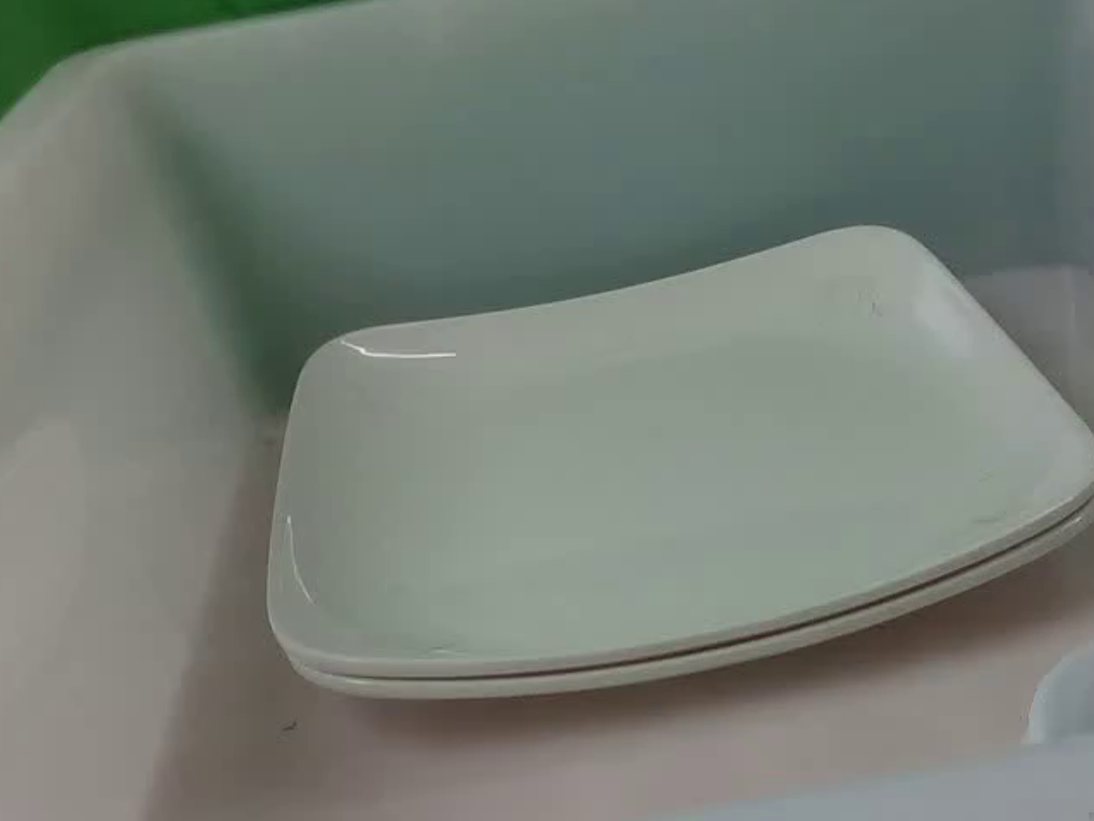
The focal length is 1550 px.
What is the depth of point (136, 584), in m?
0.45
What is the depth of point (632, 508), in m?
0.47
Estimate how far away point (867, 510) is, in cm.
44.1
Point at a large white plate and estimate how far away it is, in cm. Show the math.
Position in the image: (642, 472)
Opposite edges: (272, 544), (1044, 381)
Size in pixels = √((1044 - 272)² + (544 - 381)²) = 789 px
True size ≈ 22.6 cm
Depth = focal length × true size / size in pixels = 1550 × 22.6 / 789 = 44.4 cm
